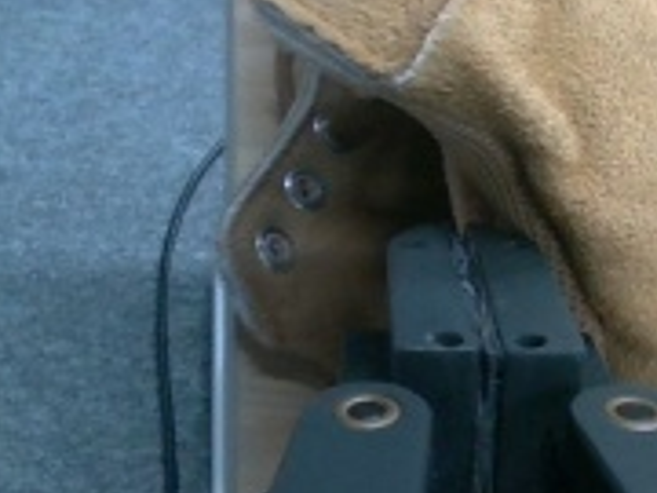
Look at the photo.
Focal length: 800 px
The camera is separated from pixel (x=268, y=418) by six inches.
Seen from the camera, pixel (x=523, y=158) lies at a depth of four inches.
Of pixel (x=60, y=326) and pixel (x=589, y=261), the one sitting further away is pixel (x=60, y=326).
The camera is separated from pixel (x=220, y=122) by forty-one inches.
